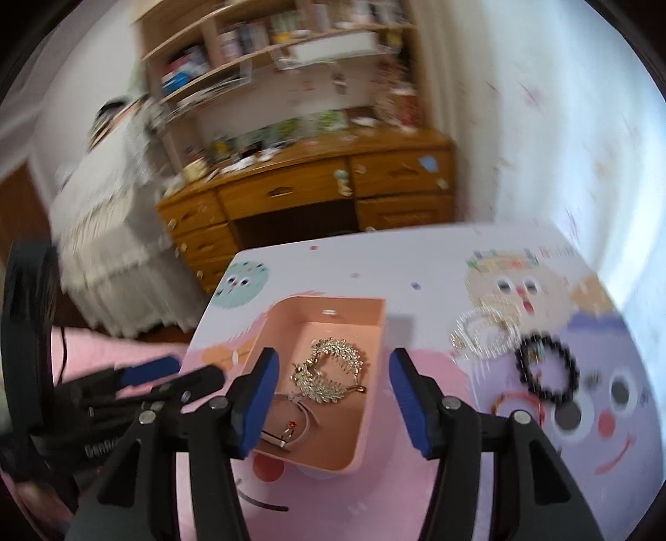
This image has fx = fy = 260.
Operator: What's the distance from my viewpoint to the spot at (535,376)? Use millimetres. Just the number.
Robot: 196
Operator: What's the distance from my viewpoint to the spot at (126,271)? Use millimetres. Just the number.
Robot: 1017
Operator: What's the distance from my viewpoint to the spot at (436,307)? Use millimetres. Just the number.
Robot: 298
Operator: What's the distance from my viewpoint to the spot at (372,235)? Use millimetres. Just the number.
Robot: 439
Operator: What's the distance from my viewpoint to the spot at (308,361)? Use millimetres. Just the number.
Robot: 266
